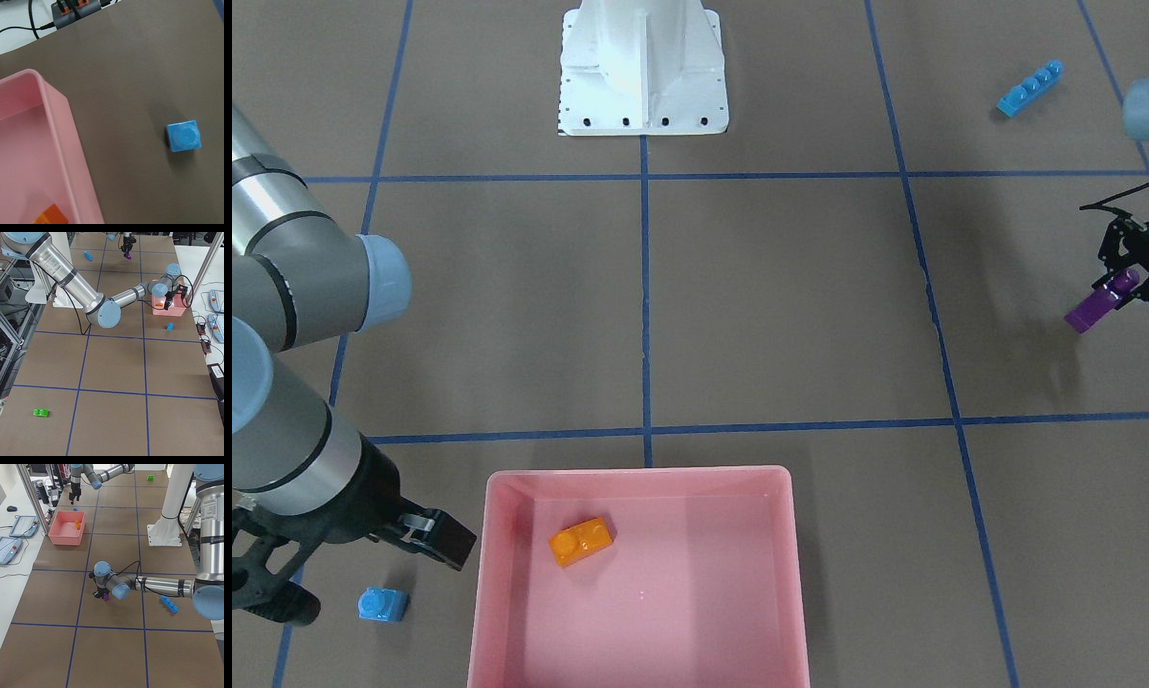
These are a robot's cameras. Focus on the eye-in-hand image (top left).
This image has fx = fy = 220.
Q: Grasp planning: width of the tiny blue brick at (183, 136) (centimeters)? A rough figure will do. Just the number.
A: 4
Q: From this vantage point, how far off is the tiny blue brick at (183, 136) (centimeters)? A rough figure will do. Just the number.
A: 23
